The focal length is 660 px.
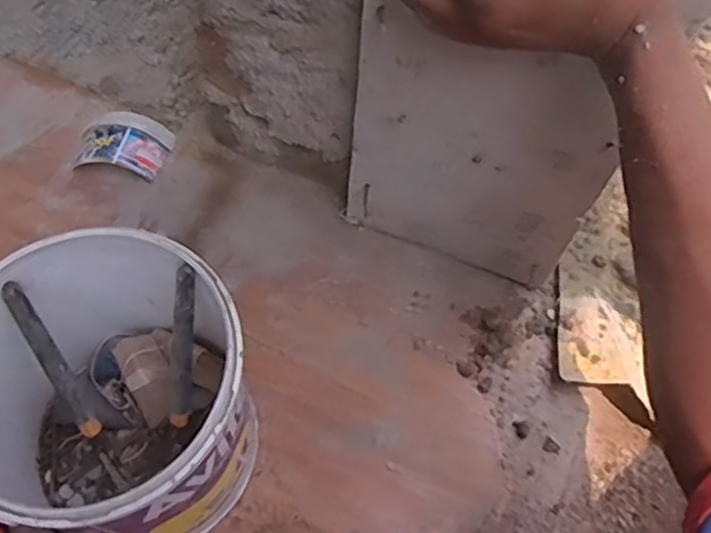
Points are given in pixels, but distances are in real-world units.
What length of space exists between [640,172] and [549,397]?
0.291 m

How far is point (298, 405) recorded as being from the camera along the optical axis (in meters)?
0.557

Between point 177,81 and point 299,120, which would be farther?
point 177,81

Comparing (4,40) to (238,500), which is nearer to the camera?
(238,500)

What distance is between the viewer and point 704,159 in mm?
334

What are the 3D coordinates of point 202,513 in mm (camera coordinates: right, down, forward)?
(-110, 178, 470)

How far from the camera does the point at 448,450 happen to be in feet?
1.847

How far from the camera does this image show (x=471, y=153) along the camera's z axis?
513mm

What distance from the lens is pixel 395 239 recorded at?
0.642m

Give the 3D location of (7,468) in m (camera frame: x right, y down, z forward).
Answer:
(-0.247, 0.143, 0.456)

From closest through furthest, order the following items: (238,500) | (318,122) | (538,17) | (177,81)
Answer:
1. (538,17)
2. (238,500)
3. (318,122)
4. (177,81)

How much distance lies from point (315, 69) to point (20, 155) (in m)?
0.351

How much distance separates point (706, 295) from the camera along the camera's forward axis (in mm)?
323

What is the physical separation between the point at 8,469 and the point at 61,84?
1.456 feet

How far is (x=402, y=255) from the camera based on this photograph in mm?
637

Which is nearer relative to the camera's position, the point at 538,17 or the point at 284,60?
the point at 538,17

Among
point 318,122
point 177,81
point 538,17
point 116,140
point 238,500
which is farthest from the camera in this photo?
point 177,81

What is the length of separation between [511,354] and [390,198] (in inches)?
6.98

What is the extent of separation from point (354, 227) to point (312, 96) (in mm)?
141

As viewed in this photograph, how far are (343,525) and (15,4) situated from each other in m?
0.691

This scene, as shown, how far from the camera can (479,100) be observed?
471mm

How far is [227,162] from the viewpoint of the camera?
0.675m

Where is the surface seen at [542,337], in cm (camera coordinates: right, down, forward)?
(17.0, 6.4, 61.3)
